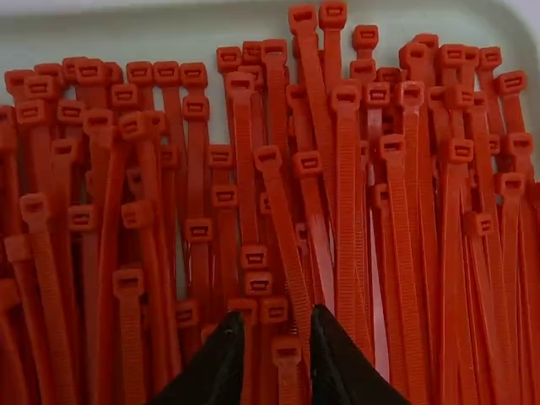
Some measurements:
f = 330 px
depth of pixel (x=197, y=258)
Options: 0.110m | 0.064m | 0.022m | 0.037m
0.110m
Straight-line distance, pixel (x=476, y=355) to pixel (x=105, y=336)?
Options: 0.061m | 0.125m
0.125m
Can you measure pixel (x=197, y=258) to pixel (x=521, y=49)?
Options: 0.304m | 0.150m
0.150m
